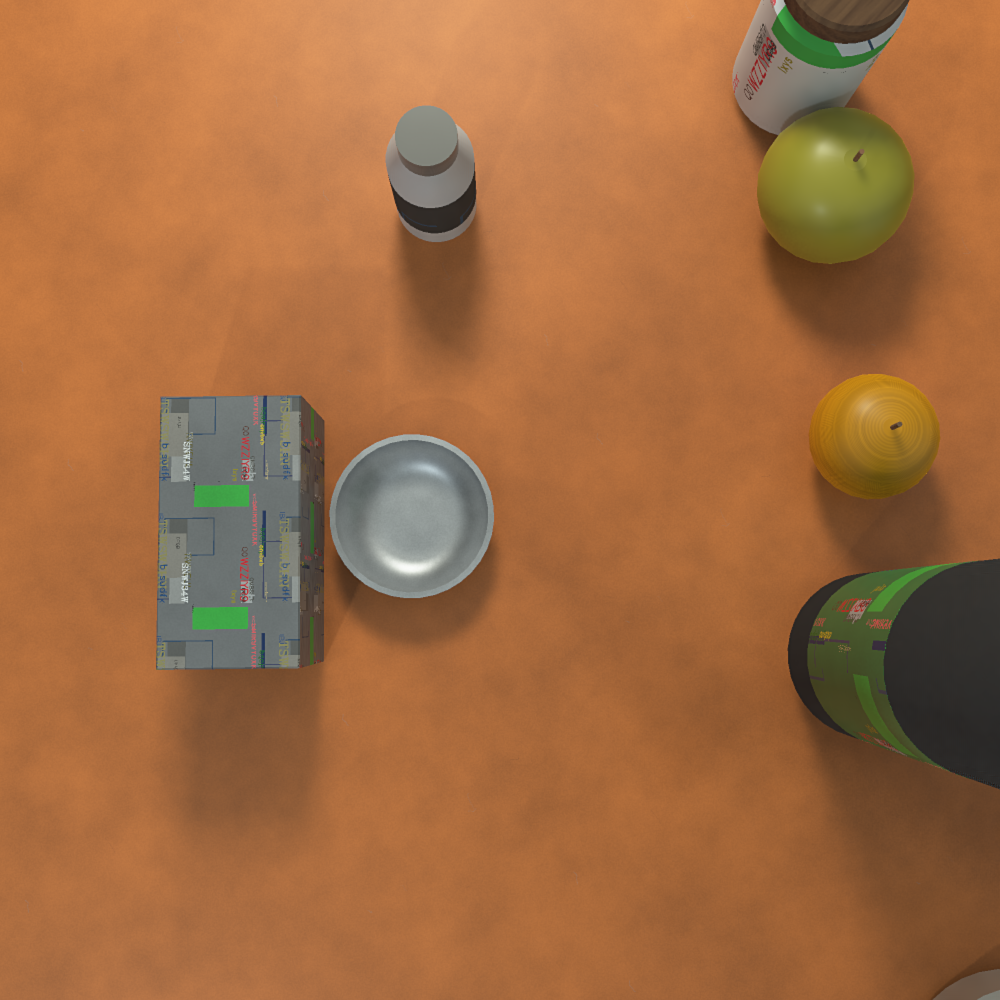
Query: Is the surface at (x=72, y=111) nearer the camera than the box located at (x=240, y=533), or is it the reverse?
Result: the box located at (x=240, y=533)
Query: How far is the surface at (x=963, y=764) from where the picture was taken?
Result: 41.5 centimeters
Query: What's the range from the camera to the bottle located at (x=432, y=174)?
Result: 56.0 centimeters
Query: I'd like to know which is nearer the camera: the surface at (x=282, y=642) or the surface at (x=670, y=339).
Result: the surface at (x=282, y=642)
